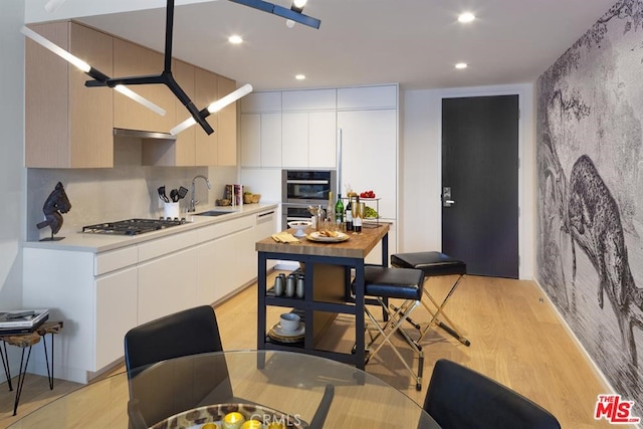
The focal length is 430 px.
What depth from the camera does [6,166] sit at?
279 cm

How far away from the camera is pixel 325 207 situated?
545cm

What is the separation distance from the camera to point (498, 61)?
4.07 meters

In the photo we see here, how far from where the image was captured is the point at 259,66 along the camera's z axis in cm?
427

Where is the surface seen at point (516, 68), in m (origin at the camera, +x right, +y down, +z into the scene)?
(1.97, -1.47, 4.35)

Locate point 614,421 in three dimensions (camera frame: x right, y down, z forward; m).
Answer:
(1.61, 1.14, 2.36)

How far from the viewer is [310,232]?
3113 mm

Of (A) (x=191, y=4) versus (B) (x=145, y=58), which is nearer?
(A) (x=191, y=4)

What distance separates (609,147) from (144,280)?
3203 millimetres

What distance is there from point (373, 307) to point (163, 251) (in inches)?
80.1

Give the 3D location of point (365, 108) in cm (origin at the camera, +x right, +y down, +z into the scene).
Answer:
(53, -128, 518)

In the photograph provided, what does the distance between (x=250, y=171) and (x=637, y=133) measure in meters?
4.40

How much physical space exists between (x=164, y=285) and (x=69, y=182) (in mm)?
1037

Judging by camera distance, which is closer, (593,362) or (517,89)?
(593,362)

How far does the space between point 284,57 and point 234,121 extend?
1.34m

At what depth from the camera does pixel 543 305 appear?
4266 mm

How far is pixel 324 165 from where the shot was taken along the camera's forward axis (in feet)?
17.7

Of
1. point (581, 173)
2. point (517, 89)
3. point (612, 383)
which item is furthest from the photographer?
point (517, 89)

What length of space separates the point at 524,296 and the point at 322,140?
9.60 ft

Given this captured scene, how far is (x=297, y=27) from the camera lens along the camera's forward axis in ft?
10.00

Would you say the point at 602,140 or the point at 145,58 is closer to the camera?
the point at 602,140

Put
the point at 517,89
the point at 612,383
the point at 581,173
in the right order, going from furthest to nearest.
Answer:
the point at 517,89
the point at 581,173
the point at 612,383

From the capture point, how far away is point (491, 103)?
5.26 metres
